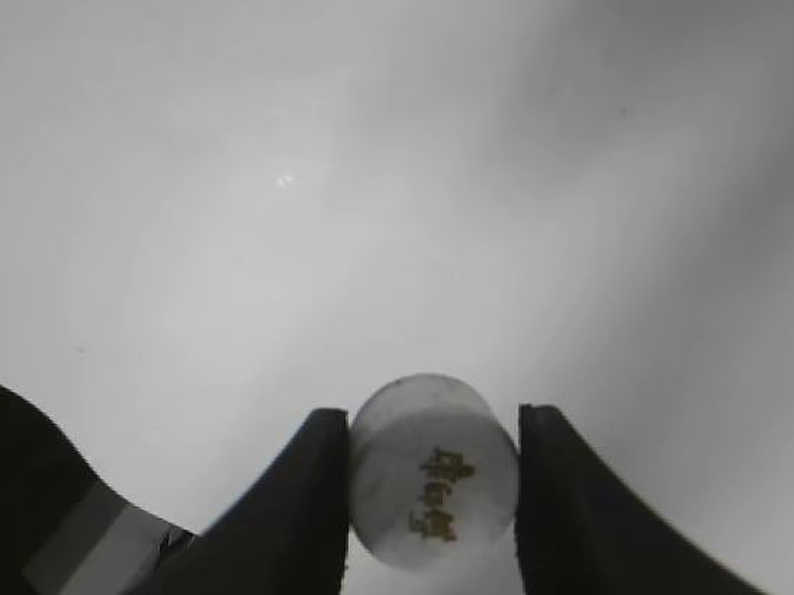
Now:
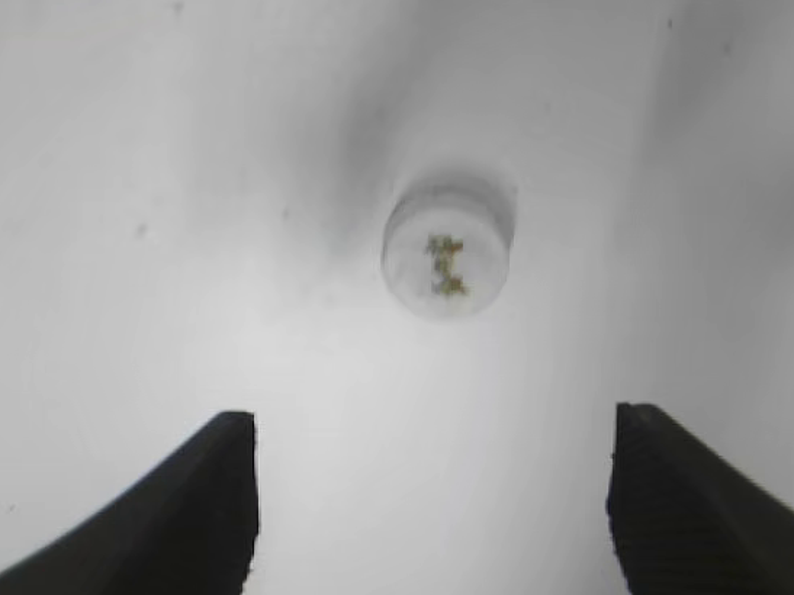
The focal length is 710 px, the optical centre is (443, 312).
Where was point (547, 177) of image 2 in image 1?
[576, 252]
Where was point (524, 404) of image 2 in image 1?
[500, 404]
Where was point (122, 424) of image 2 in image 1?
[189, 326]
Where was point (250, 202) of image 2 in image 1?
[357, 199]
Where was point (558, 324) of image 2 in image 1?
[546, 354]
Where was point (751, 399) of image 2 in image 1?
[662, 449]
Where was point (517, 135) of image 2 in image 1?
[565, 217]
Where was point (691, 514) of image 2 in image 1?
on the gripper
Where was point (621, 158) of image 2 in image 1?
[631, 256]
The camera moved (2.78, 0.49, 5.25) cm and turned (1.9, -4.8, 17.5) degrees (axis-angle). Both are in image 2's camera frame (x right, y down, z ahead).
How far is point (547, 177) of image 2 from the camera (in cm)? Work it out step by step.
Same point in image 1: (576, 252)
Lens distortion: small
Without the rotation = (576, 252) rotated by (-1.9, 4.8, -17.5) degrees = (616, 228)
Shift in x = 616 - 547 = 69 px
Pixels from centre = 616 - 443 = 173 px
Depth = (focal length * move right - pixels from centre * move ahead) / shift = (710 * 2.78 - 173 * 5.25) / 69 = (1973.8 - 908.25) / 69 = 1065.55 / 69 = 15.4 cm
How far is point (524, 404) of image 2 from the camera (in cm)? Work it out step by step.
Same point in image 1: (500, 404)
Lens distortion: small
Without the rotation = (500, 404) rotated by (-1.9, 4.8, -17.5) degrees = (589, 398)
Shift in x = 589 - 524 = 65 px
Pixels from centre = 589 - 443 = 146 px
Depth = (focal length * move right - pixels from centre * move ahead) / shift = (710 * 2.78 - 146 * 5.25) / 65 = (1973.8 - 766.5) / 65 = 1207.3 / 65 = 18.6 cm
